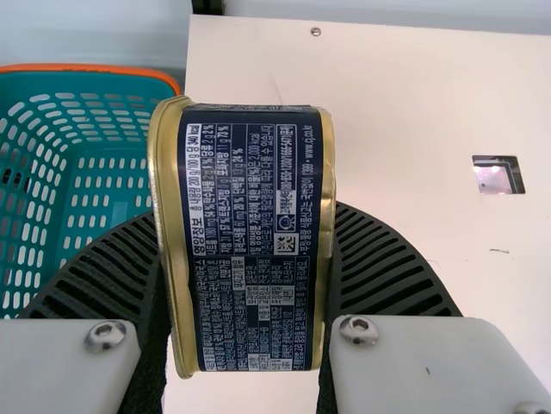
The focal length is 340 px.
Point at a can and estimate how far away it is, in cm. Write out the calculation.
Position in the image: (249, 233)
Edges: (158, 238), (333, 233)
Size in pixels = sqrt((333 - 158)^2 + (238 - 233)^2) = 175 px
Physical size: about 4.9 cm
Distance from the camera = focal length * physical size / size in pixels = 340 * 4.9 / 175 = 9.5 cm
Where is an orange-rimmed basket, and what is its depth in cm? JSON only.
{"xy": [86, 67], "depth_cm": 46.7}
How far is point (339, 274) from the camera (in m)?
0.092
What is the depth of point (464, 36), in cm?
49.0
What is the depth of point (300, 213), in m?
0.093
